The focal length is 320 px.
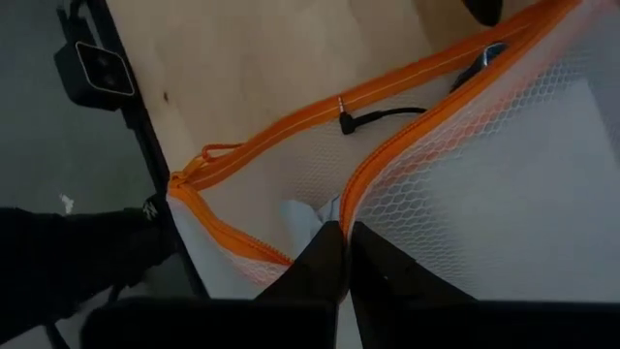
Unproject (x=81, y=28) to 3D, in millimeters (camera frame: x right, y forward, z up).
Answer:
(-205, 275, 131)

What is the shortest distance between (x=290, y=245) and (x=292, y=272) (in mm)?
195

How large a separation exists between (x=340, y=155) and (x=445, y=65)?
0.327 ft

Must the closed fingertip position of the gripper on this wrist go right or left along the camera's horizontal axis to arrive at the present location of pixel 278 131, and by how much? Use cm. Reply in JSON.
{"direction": "left", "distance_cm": 3.9}

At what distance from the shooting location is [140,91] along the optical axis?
0.29m

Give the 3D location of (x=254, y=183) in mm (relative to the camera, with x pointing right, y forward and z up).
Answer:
(-50, 268, -6)

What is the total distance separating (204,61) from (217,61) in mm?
12

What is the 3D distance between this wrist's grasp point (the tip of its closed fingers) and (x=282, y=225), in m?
0.16

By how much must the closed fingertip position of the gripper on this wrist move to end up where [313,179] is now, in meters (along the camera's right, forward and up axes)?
(-0.010, 0.144, 0.016)

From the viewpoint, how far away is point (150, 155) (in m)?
0.29

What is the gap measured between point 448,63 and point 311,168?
4.98 inches

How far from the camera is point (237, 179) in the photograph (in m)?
0.27

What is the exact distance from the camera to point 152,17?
0.934 feet

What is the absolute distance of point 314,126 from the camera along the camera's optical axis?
9.94 inches

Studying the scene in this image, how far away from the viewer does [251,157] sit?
26.6 cm

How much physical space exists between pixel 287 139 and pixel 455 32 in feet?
0.49

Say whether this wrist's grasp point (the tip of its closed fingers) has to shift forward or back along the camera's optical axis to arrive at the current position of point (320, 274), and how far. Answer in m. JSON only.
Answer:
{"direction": "back", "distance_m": 0.043}

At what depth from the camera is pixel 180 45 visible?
280 millimetres

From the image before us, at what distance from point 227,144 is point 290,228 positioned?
91mm

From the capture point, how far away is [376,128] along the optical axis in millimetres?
240

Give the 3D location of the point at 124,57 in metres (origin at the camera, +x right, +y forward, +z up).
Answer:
(-0.176, 0.291, 0.111)

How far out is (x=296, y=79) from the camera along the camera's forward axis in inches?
10.12
